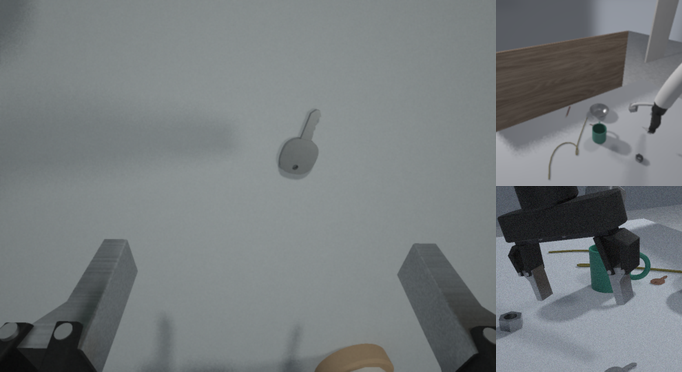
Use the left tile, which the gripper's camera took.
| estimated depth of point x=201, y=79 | 0.163 metres |
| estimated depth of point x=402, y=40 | 0.171 metres |
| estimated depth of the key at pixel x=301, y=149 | 0.193 metres |
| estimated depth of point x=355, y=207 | 0.231 metres |
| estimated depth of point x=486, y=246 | 0.284 metres |
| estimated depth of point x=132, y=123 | 0.169 metres |
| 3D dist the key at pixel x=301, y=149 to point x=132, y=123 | 0.102 metres |
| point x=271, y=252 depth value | 0.239 metres |
